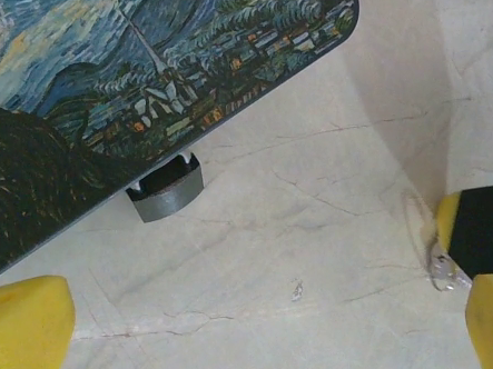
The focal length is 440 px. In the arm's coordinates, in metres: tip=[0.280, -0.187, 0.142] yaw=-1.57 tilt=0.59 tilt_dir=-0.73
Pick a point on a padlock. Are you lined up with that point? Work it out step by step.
Padlock: pixel (164, 190)
Where the gripper would land: (167, 210)
Gap right in the image ≈ -0.004 m
Gap up in the image ≈ 0.010 m
Image right, in the arm's axes = (cos(yaw), sin(yaw)) = (cos(-1.57), sin(-1.57)) = (0.001, -1.000)
Image up, in the arm's axes = (-sin(yaw), cos(yaw)) = (1.000, 0.001)
Move = gap right × image right + gap up × image up = -0.004 × (0.001, -1.000) + 0.010 × (1.000, 0.001) = (0.010, 0.004) m
New position = tip + move = (0.280, -0.187) + (0.010, 0.004) = (0.290, -0.183) m
Distance to move = √(0.010² + 0.004²) = 0.011 m
Lined up (within 0.02 m)? 0.011 < 0.02, so yes
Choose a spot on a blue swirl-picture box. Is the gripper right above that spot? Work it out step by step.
Blue swirl-picture box: pixel (84, 32)
Where the gripper would land: (167, 210)
Gap right in the image ≈ -0.035 m
Gap up in the image ≈ 0.063 m
Image right, in the arm's axes = (cos(yaw), sin(yaw)) = (cos(-1.57), sin(-1.57)) = (0.001, -1.000)
Image up, in the arm's axes = (-sin(yaw), cos(yaw)) = (1.000, 0.001)
Move = gap right × image right + gap up × image up = -0.035 × (0.001, -1.000) + 0.063 × (1.000, 0.001) = (0.063, 0.035) m
New position = tip + move = (0.280, -0.187) + (0.063, 0.035) = (0.343, -0.152) m
Distance to move = √(0.063² + 0.035²) = 0.072 m
Lined up (within 0.02 m)? 0.072 ≥ 0.02, so no
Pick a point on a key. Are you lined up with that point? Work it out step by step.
Key: pixel (442, 266)
Where the gripper would land: (167, 210)
Gap right in the image ≈ 0.175 m
Gap up in the image ≈ -0.054 m
Image right, in the arm's axes = (cos(yaw), sin(yaw)) = (cos(-1.57), sin(-1.57)) = (0.001, -1.000)
Image up, in the arm's axes = (-sin(yaw), cos(yaw)) = (1.000, 0.001)
Move = gap right × image right + gap up × image up = 0.175 × (0.001, -1.000) + (-0.054) × (1.000, 0.001) = (-0.054, -0.175) m
New position = tip + move = (0.280, -0.187) + (-0.054, -0.175) = (0.226, -0.362) m
Distance to move = √((-0.054)² + (-0.175)²) = 0.183 m
Lined up (within 0.02 m)? 0.183 ≥ 0.02, so no
